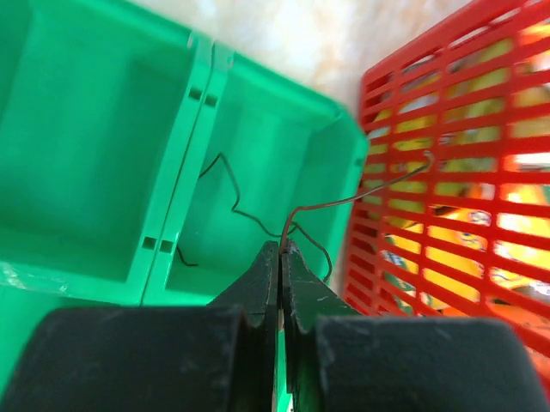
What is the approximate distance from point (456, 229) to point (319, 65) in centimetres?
19.2

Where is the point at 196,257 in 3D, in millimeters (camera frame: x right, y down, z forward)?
(-69, 42, 277)

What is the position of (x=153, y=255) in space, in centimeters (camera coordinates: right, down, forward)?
(-7.2, 2.8, 19.0)

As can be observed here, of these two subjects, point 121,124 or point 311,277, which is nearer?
point 311,277

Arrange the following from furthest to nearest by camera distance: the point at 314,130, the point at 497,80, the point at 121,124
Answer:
the point at 314,130 > the point at 121,124 > the point at 497,80

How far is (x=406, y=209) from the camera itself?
0.828 feet

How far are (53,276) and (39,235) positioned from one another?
0.258 feet

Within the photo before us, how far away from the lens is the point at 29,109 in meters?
0.22

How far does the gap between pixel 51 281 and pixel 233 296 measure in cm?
13.6

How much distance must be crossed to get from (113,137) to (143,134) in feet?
0.07

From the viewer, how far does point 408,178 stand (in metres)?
0.25

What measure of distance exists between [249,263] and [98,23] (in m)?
0.21

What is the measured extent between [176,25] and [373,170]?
191 millimetres

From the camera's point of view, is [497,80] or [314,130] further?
[314,130]

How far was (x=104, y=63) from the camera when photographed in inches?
9.38

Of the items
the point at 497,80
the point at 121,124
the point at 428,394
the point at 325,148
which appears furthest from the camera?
the point at 325,148

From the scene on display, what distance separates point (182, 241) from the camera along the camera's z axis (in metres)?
0.27

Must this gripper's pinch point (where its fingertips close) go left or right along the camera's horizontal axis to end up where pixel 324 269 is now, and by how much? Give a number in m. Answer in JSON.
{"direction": "right", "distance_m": 0.031}

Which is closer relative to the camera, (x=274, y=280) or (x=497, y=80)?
(x=274, y=280)

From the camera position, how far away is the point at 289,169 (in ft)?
1.00

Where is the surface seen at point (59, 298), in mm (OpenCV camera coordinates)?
(-162, 68, 245)

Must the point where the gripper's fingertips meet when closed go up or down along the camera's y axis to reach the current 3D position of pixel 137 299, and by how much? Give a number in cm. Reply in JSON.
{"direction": "down", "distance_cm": 3.3}

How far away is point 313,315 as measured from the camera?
71mm

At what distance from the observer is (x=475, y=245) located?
195 mm

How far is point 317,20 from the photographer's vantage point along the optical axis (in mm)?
303

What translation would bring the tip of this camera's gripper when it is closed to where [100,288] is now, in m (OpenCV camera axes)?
(-0.098, 0.025, 0.031)

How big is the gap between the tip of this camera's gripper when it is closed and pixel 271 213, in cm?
15.2
